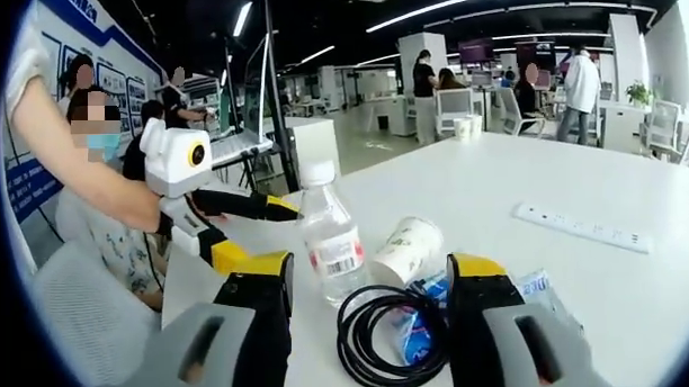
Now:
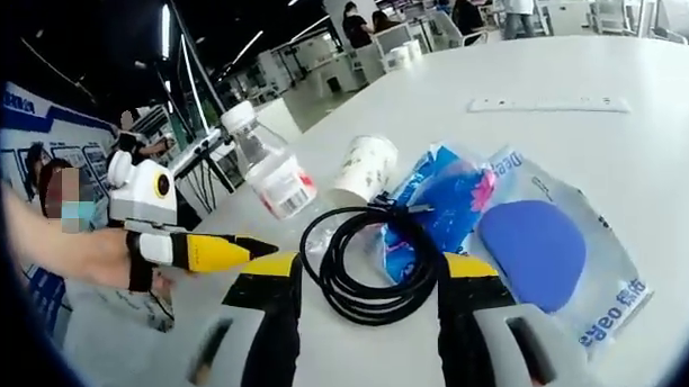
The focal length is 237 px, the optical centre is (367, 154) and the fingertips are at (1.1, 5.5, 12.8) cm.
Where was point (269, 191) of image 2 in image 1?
[322, 251]
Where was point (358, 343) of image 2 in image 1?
out of view
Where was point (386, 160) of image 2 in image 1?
[431, 249]
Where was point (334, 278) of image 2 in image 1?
[358, 345]
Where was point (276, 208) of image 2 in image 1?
[321, 266]
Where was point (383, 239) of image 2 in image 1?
[411, 324]
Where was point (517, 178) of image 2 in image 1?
[537, 302]
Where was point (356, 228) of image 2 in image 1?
[389, 308]
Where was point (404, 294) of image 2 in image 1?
[412, 375]
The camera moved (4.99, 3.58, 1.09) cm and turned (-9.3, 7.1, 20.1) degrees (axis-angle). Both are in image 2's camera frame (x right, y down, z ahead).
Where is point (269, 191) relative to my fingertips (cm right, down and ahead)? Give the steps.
Same point in image 1: (322, 251)
Lens distortion: too large to triangulate
Estimated depth ≈ 20.0 cm
Right of the camera ≈ -8.8 cm
Down from the camera ≈ 3.4 cm
Offset = (right, down, depth) − fingertips = (-8.8, 3.4, 20.0) − (1.1, 5.5, 12.8) = (-9.9, -2.1, 7.2) cm
If I closed now, would that point be between the fingertips? no
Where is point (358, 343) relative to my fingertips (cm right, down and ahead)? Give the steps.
Same point in image 1: out of view, so can't triangulate
Estimated depth ≈ 14.1 cm
Right of the camera ≈ -0.7 cm
Down from the camera ≈ 14.8 cm
Offset = (right, down, depth) − fingertips = (-0.7, 14.8, 14.1) − (1.1, 5.5, 12.8) = (-1.8, 9.3, 1.3) cm
If I closed now, would that point be between the fingertips? no
